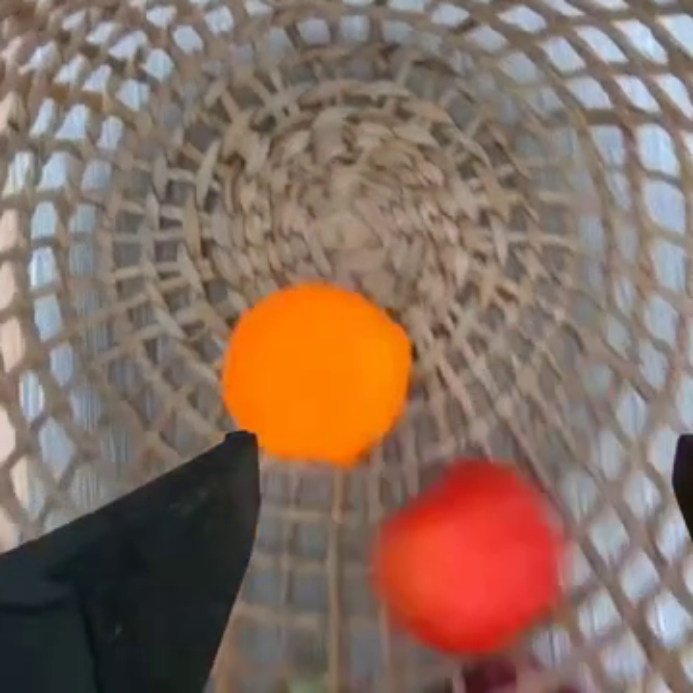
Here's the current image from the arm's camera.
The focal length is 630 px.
(1) camera to the red apple at (468, 559) distance pls
In millimeters, please. Roughly is fine. Digits only.
Solution: 206
(2) Verify: width of the red apple at (468, 559) > 40 millimeters?
Solution: yes
